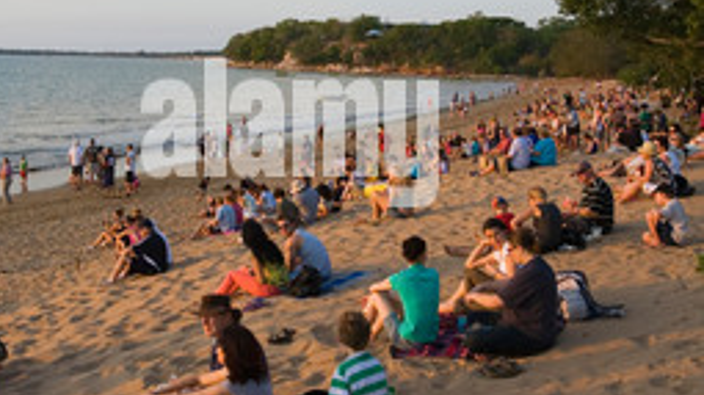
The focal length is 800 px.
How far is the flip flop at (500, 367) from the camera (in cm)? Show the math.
Edges: (477, 370), (523, 370)
Physical size ≈ 33.2 cm
Size in pixels = 523 − 477 = 46 px
Distance = focal length × physical size / size in pixels = 800 × 33.2 / 46 = 577.4 cm
